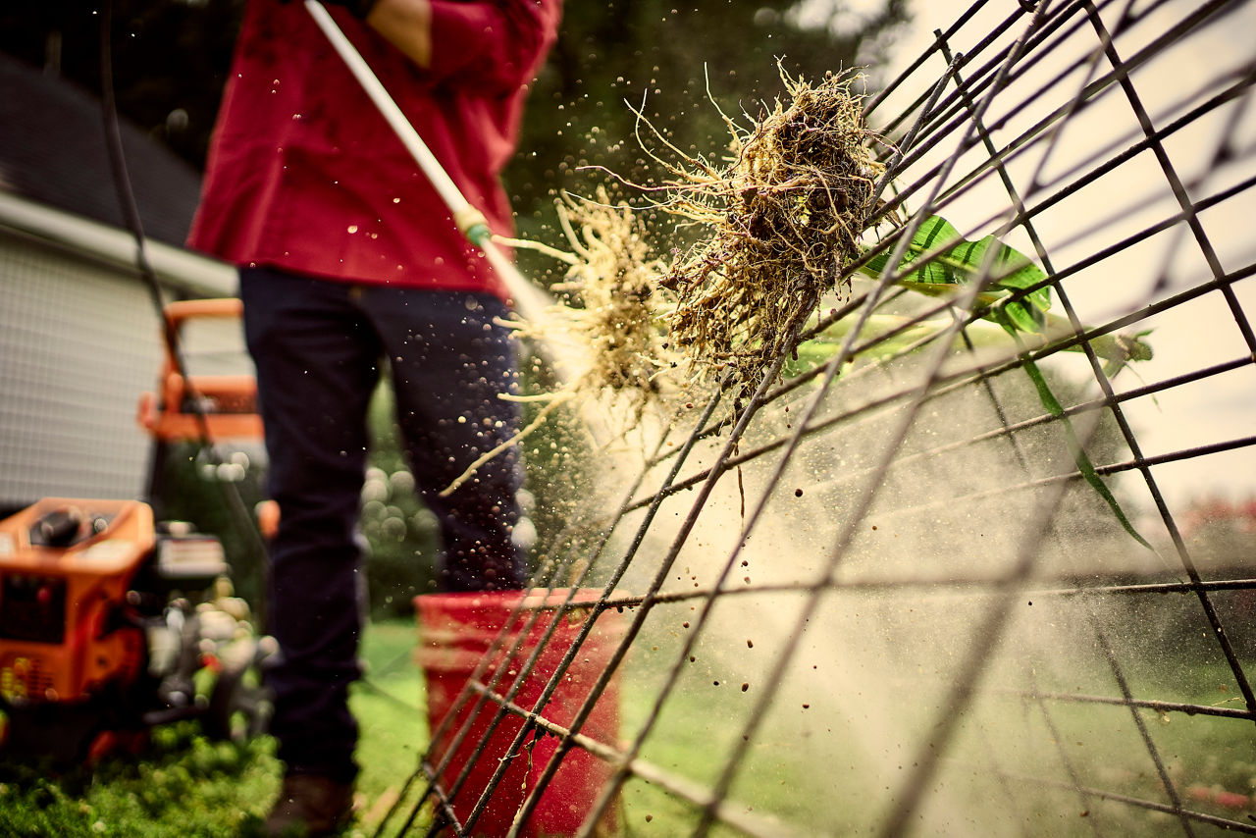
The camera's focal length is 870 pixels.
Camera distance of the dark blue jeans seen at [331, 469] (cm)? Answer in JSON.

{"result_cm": 119.5}

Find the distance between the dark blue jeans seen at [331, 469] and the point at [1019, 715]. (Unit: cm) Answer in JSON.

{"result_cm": 93.3}

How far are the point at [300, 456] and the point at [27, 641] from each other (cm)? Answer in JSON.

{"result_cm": 62.9}

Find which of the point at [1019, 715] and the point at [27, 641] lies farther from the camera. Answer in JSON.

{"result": "point at [27, 641]"}

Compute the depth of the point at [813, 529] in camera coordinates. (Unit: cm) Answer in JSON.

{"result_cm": 98.4}

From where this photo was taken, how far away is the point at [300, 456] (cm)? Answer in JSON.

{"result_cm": 117.2}

